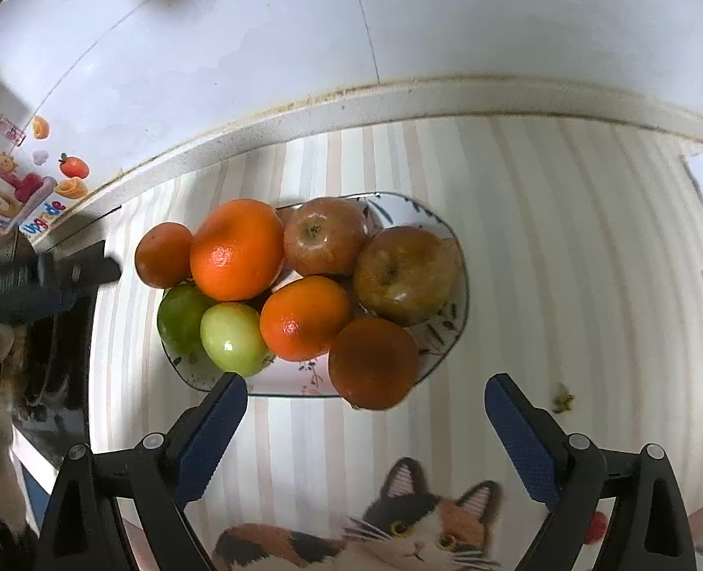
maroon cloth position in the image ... no maroon cloth in view
est. distance the patterned bowl located at [435, 345] to the point at [258, 383] ... 14 centimeters
brownish apple pixel ... [405, 275]
raised ledge position in the image ... [417, 105]
